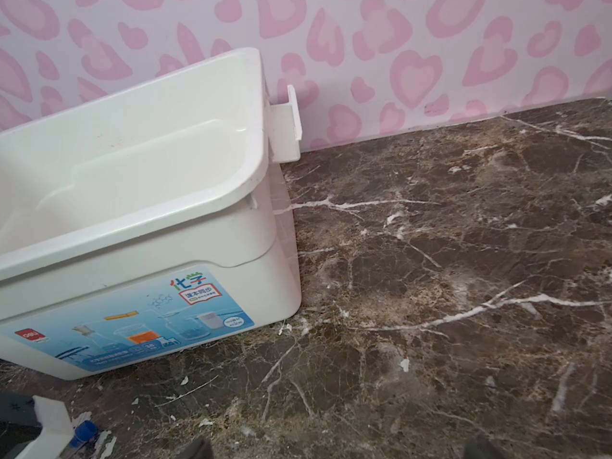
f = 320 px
Does the white storage box at (99, 245) have to move farther from or closer to the camera to get to the blue cap at (86, 429)? Answer: Farther.
To reach the white storage box at (99, 245) in this image, which way should the blue cap at (86, 429) go vertically? Answer: Up.
Which horizontal direction, as seen in the wrist camera image, should the blue cap at (86, 429) be moved so it's aligned with the gripper? Answer: Right.
Hey, are your fingertips off to the right of the white storage box at (99, 245)? (yes/no) Answer: Yes.
